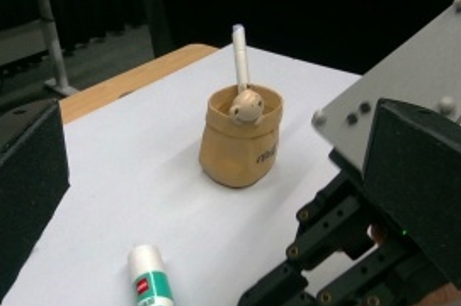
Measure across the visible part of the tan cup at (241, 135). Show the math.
Actual size ≈ 7.1 cm
Edge pixels: (205, 129), (277, 141)
Size in the image = sqrt((277 - 205)^2 + (141 - 129)^2) = 73 px
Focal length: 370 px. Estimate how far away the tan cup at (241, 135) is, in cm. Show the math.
Depth = focal length * actual size / size in the image = 370 * 7.1 / 73 = 36.0 cm
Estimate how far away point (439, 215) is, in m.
0.07
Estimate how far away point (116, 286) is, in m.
0.28
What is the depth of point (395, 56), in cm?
15.8
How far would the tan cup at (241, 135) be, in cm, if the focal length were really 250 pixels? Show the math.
Depth = focal length * actual size / size in the image = 250 * 7.1 / 73 = 24.3 cm
